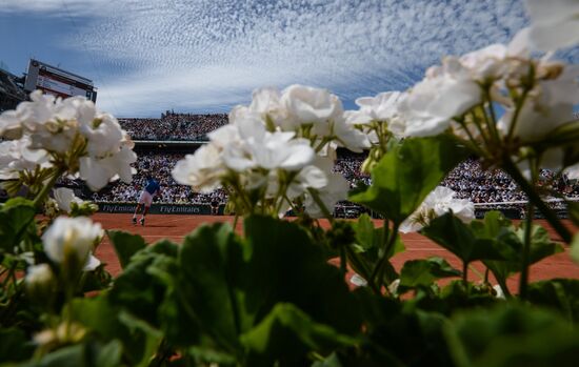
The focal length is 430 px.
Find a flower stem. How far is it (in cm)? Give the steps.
Position in the image: (526, 251)
Edges: (522, 299), (530, 201)
Apparent size = sqrt((530 - 522)**2 + (299 - 201)**2) = 98 px
True size ~ 5.3 cm
Distance from the camera = focal length * true size / apparent size = 430 * 5.3 / 98 = 23.3 cm
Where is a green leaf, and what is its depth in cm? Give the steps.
Position in the image: (213, 283)
Edges: (205, 225), (221, 347)
Apparent size = sqrt((221 - 205)**2 + (347 - 225)**2) = 123 px
True size ~ 6.2 cm
Distance from the camera = focal length * true size / apparent size = 430 * 6.2 / 123 = 21.7 cm
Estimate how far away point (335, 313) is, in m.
0.220
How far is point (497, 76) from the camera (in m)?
0.208
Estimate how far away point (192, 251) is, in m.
0.216
